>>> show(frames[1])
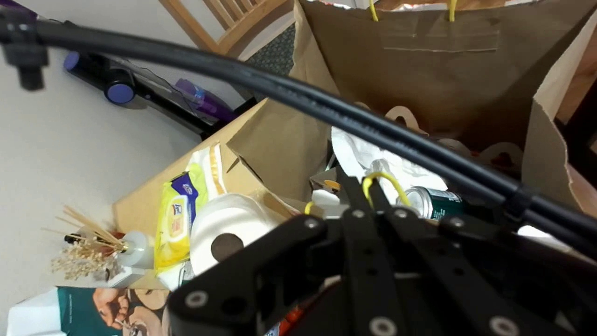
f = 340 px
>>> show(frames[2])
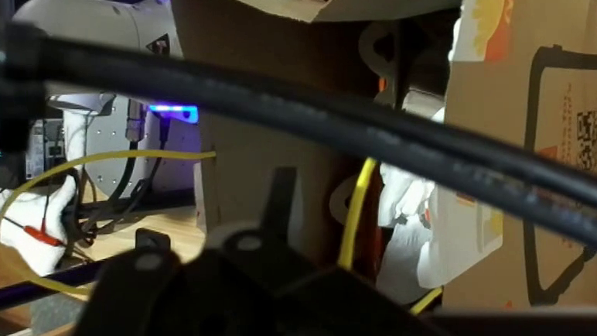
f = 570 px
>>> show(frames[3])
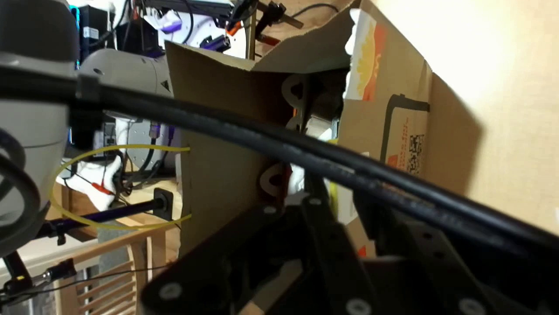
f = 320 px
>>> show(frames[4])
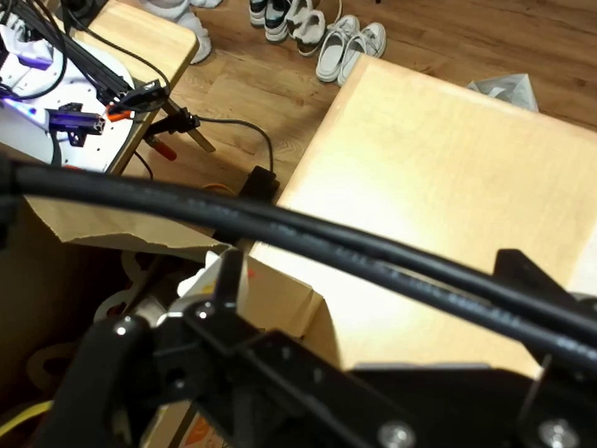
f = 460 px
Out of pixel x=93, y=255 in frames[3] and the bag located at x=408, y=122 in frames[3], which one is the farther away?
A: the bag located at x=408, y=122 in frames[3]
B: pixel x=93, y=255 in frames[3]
B
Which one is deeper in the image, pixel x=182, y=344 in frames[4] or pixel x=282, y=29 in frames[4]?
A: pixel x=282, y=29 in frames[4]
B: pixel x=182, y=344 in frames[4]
A
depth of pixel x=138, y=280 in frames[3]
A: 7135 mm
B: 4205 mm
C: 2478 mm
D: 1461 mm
D
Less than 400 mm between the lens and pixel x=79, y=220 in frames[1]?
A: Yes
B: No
B
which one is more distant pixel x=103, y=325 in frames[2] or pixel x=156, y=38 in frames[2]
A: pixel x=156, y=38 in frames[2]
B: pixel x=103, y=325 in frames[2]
A
